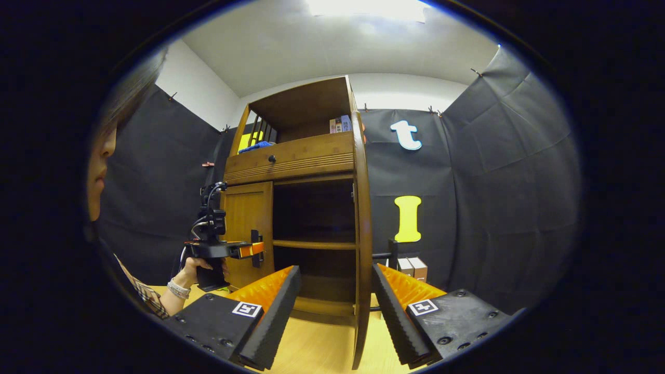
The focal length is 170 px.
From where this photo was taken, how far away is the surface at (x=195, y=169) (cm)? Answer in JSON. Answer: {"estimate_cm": 93.1}
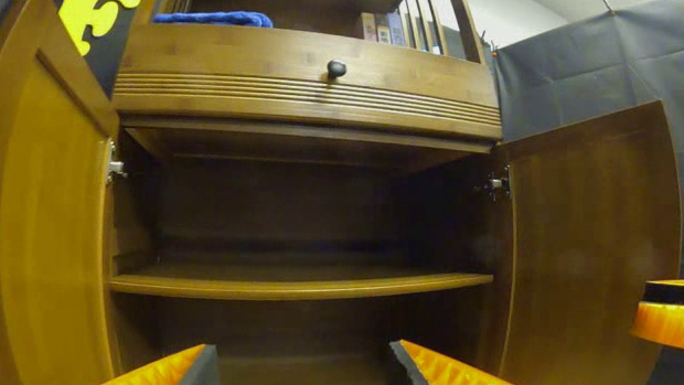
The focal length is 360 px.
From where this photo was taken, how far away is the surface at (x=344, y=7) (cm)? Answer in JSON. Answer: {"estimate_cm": 90.0}
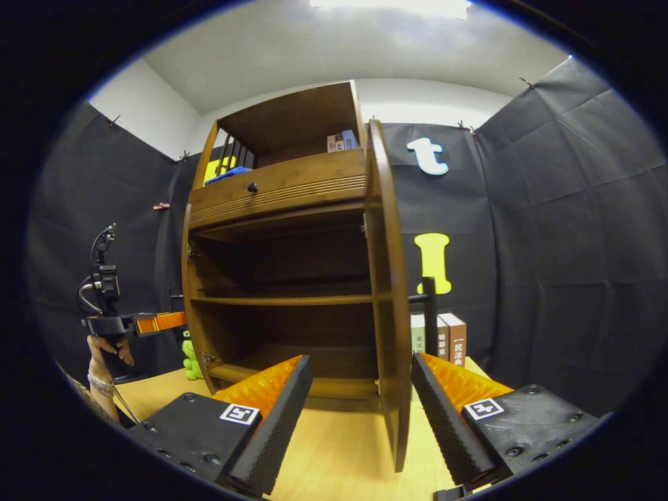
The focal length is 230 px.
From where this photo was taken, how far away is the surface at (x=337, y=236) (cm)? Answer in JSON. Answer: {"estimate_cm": 79.4}
